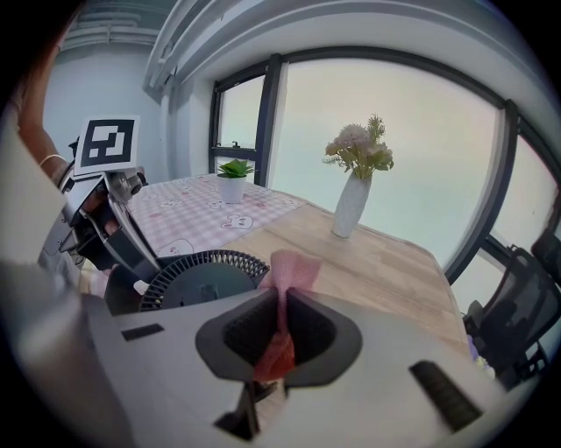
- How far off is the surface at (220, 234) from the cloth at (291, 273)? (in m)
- ~0.253 m
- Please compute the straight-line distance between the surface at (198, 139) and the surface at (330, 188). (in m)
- ~1.621 m
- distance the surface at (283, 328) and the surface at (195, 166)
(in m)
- ~1.903 m
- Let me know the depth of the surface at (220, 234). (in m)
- ~0.306 m
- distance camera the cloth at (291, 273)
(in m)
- ~0.109 m
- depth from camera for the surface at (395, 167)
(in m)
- ~0.622 m
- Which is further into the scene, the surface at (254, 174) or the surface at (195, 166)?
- The surface at (195, 166)
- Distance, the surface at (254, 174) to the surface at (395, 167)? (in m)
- ~1.100 m
